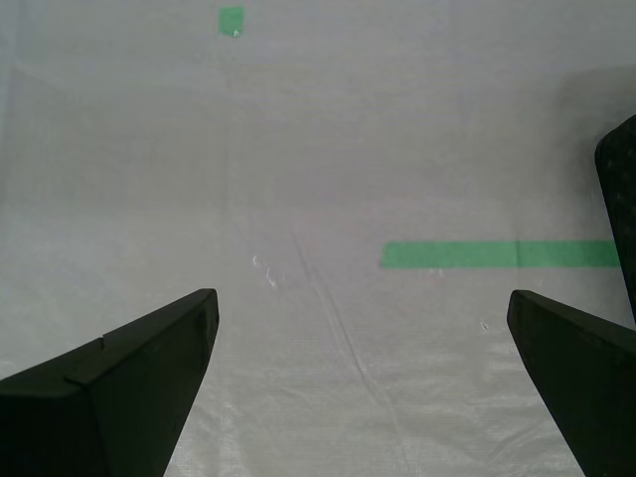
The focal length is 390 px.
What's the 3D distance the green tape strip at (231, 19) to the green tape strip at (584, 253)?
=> about 12.5in
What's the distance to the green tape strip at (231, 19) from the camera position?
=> about 12.0in
